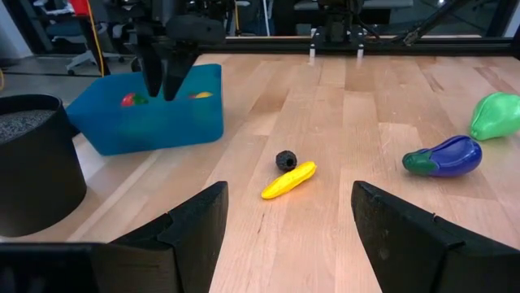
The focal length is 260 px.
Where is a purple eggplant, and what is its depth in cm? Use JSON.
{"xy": [450, 159], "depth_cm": 24.8}
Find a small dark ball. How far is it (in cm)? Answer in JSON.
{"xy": [286, 158], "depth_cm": 27.7}
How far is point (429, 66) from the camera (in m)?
0.512
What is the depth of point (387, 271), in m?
0.074
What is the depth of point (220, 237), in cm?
9.4
